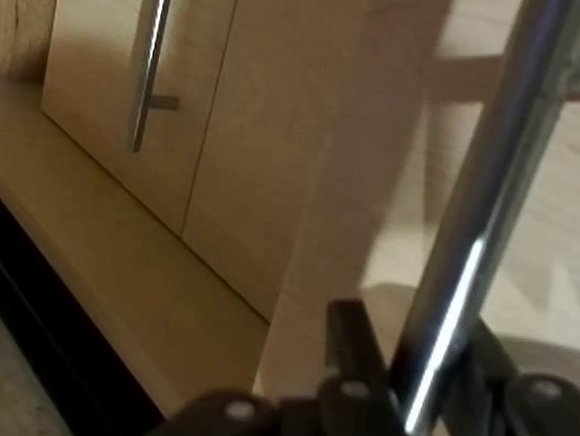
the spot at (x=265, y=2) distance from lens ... 494 millimetres
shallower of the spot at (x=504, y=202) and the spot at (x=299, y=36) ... The spot at (x=504, y=202)
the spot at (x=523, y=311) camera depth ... 179 millimetres
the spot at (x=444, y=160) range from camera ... 184 millimetres
